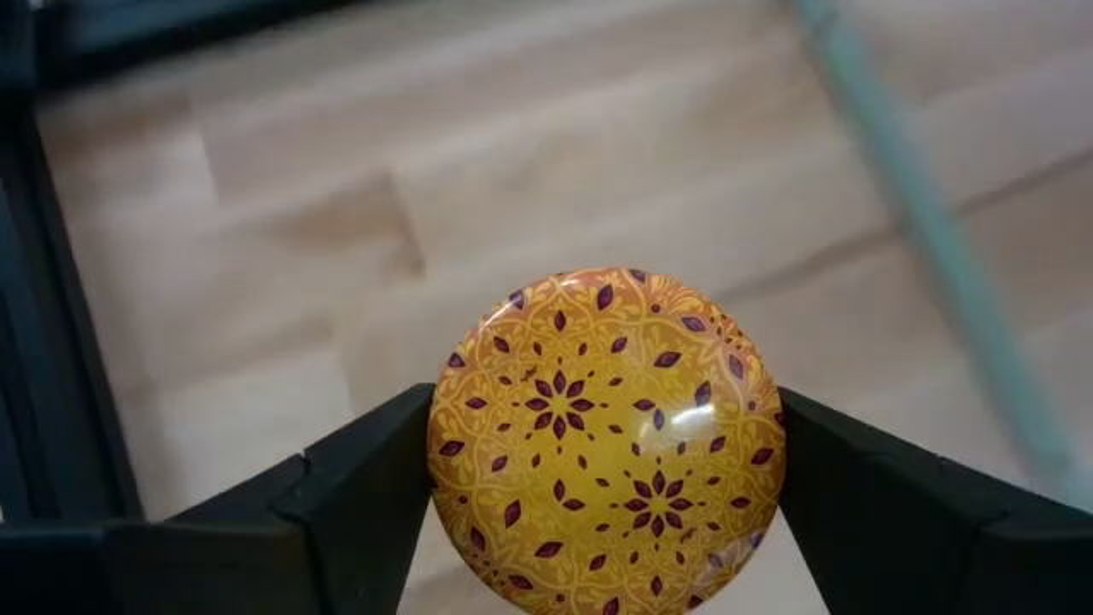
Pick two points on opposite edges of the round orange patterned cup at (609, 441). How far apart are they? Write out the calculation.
True size ≈ 5.9 cm
Endpoints: (429, 441), (784, 441)
Size in the image = 784 − 429 = 355 px
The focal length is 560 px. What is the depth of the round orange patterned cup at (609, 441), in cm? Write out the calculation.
Depth = focal length × true size / size in the image = 560 × 5.9 / 355 = 9.3 cm
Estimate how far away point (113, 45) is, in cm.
17.2
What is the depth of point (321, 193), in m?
0.184
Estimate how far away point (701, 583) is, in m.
0.090
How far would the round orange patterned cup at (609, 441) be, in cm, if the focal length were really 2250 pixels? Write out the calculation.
Depth = focal length × true size / size in the image = 2250 × 5.9 / 355 = 37.4 cm
